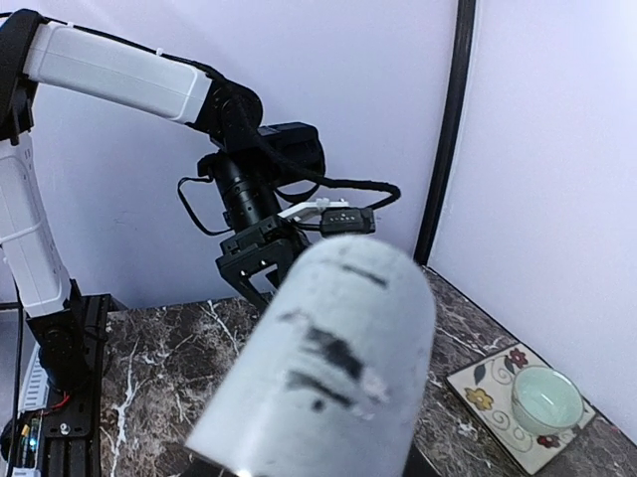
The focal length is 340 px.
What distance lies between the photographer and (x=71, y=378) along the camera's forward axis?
34.2 cm

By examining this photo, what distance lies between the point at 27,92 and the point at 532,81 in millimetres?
765

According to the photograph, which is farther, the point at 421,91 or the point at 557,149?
the point at 421,91

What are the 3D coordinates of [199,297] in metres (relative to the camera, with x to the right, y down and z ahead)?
(-0.219, 0.116, 0.651)

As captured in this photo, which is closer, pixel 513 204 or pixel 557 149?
pixel 557 149

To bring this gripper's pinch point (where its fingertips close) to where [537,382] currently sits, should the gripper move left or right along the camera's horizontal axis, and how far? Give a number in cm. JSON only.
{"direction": "right", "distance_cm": 33.5}

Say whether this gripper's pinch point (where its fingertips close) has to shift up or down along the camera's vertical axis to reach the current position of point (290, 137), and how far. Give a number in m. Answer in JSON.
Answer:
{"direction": "up", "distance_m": 0.165}

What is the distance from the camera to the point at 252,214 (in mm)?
339

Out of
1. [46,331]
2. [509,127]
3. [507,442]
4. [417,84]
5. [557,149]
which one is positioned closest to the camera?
[46,331]

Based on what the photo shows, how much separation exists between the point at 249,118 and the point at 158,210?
318 mm

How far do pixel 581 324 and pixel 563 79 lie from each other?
43.4 centimetres

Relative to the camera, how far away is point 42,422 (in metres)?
0.299

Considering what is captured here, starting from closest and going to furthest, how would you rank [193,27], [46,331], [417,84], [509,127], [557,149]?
[46,331]
[193,27]
[557,149]
[509,127]
[417,84]

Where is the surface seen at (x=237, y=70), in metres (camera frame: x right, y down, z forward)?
(-0.117, -0.275, 0.498)

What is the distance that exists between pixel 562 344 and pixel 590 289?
11.9cm

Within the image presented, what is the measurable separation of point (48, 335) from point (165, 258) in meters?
0.304

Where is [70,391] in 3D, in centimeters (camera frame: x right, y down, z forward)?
(-31.8, 20.2, 34.6)

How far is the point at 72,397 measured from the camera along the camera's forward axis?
1.125 feet

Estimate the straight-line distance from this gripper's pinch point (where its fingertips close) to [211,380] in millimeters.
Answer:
399

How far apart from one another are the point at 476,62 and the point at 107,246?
0.833 meters

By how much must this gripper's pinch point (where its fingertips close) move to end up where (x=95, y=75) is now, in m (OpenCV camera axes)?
(-0.188, -0.196, 0.141)

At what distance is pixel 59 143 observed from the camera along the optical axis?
17.12 inches

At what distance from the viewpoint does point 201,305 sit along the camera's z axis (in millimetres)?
587

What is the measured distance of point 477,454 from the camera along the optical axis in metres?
0.346

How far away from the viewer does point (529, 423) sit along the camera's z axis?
0.332 metres

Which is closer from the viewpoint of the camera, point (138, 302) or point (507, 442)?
point (507, 442)

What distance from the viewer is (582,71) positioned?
401 mm
